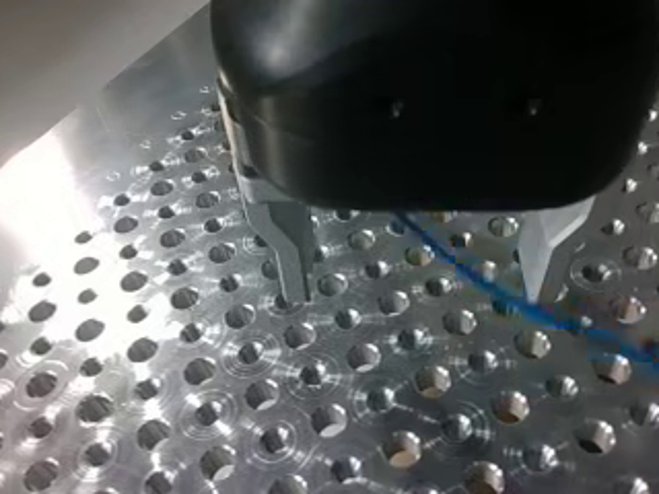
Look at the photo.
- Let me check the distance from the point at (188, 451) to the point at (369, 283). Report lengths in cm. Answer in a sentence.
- Measured in 3D, the distance from the point at (188, 451) to the point at (369, 283) is 6.8cm.
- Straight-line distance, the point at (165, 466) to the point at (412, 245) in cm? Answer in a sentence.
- A string stretched from the point at (165, 466) to the point at (412, 245) would measure 9.3cm.
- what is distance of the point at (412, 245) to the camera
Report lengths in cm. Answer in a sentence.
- In this image, the depth of the point at (412, 245) is roughly 19.2cm.
